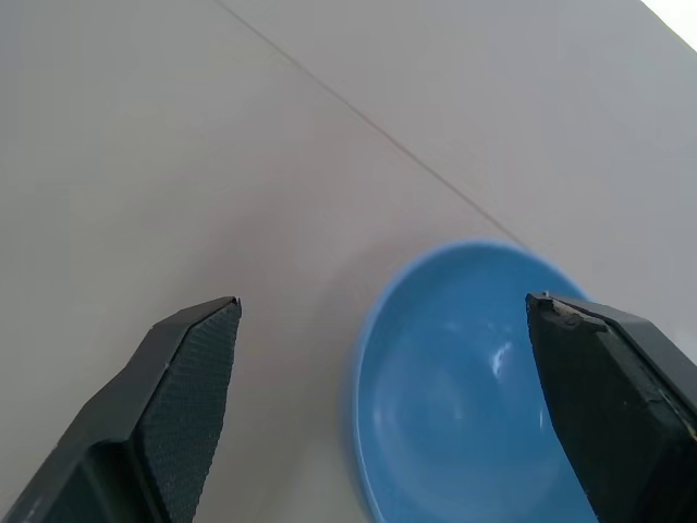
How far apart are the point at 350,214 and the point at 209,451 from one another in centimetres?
18.4

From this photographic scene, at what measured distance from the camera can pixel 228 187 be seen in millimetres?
224

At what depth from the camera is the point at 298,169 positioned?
0.812 feet

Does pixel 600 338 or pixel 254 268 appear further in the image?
pixel 254 268

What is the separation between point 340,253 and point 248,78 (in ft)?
0.389

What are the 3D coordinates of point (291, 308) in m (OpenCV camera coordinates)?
(-0.026, 0.024, 0.214)

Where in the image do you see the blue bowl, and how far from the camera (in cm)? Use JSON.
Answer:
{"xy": [479, 381], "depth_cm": 21.6}

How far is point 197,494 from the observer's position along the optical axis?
75mm

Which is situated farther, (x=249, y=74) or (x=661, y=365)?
(x=249, y=74)

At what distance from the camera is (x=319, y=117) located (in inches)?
10.53

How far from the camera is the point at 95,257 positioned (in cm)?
18.7

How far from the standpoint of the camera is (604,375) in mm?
70

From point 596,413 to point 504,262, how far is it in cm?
15.2

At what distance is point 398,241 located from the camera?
0.848 feet

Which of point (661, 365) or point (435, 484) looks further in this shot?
point (435, 484)

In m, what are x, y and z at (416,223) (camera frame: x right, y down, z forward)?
(0.046, -0.023, 0.270)

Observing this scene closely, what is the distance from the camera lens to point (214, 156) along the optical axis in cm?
22.7

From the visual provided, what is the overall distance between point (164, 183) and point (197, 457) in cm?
16.6
